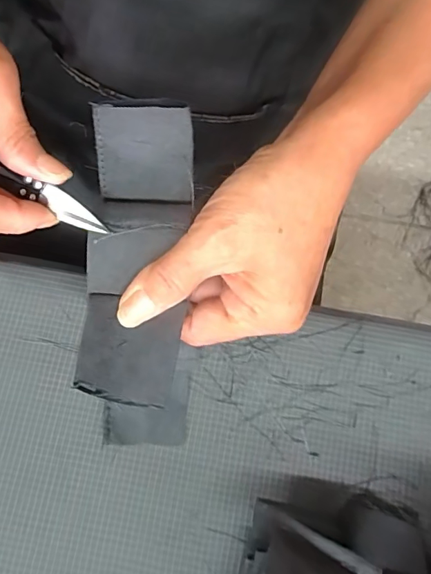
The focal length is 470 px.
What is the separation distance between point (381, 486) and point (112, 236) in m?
0.195

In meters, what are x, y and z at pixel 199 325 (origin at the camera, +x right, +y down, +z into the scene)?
(-0.008, 0.016, 0.206)

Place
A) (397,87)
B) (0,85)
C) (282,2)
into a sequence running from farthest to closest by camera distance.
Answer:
(282,2)
(397,87)
(0,85)

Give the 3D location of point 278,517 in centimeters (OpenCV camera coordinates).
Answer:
(2.8, 10.8, 24.9)

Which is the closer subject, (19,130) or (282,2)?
(19,130)

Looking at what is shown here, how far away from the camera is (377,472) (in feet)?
0.915

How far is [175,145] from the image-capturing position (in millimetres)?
203

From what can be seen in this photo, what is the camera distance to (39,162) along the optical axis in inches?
7.46

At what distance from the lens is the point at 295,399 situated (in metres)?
0.275

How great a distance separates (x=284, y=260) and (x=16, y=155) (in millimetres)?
116

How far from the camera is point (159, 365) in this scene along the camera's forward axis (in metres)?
0.200

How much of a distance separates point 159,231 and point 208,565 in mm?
172

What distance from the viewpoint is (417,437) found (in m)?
0.286

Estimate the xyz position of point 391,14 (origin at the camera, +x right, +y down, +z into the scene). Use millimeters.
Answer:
(80, -125, 212)

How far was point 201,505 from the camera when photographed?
262 mm

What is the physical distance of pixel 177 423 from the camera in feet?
0.865

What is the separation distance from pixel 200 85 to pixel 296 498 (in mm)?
247

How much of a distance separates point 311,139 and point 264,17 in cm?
12.3

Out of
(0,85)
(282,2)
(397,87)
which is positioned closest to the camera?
(0,85)

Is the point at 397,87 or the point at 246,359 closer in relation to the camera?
the point at 397,87

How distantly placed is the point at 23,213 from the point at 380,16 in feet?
0.608

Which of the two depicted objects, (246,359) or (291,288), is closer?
(291,288)

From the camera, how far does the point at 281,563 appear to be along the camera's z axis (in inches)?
8.84
